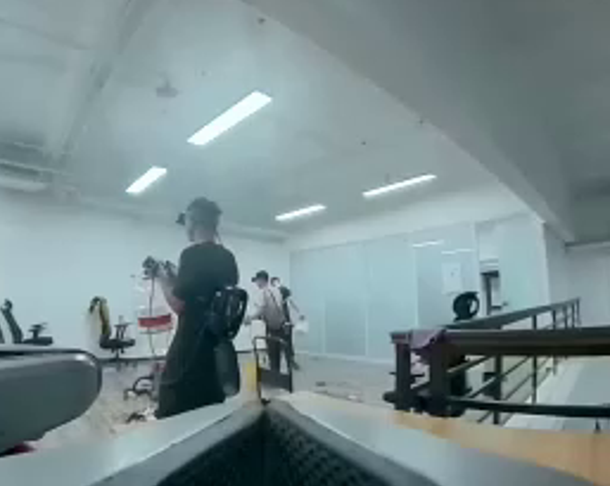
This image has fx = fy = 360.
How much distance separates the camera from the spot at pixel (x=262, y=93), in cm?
275.0 cm.
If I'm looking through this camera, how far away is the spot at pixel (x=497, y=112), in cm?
249.0 cm.
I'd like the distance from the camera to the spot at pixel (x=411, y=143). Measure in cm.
502.5 cm.
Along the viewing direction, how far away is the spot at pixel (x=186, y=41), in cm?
288.9 cm.
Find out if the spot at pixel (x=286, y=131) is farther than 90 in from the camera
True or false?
True.
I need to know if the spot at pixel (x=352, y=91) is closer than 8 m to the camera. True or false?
True.
